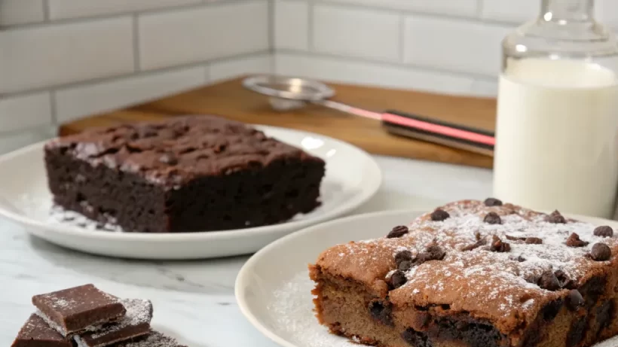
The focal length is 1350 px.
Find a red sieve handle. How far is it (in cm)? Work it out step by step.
Location: (439, 132)
Edges: (380, 118), (493, 144)
Size in pixels = √((493 − 380)² + (144 − 118)²) = 116 px
Real size ≈ 7.4 cm
Depth = focal length × real size / size in pixels = 1350 × 7.4 / 116 = 86.1 cm
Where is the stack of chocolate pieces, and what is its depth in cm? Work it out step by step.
Location: (94, 340)
Edges: (10, 346), (187, 346)
Size in pixels = 187 − 10 = 177 px
Real size ≈ 7.1 cm
Depth = focal length × real size / size in pixels = 1350 × 7.1 / 177 = 54.2 cm
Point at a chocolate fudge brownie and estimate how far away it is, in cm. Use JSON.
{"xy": [487, 288], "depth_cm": 53.2}
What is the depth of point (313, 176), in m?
0.728
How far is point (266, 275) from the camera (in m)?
0.613
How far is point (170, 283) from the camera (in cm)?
63.8
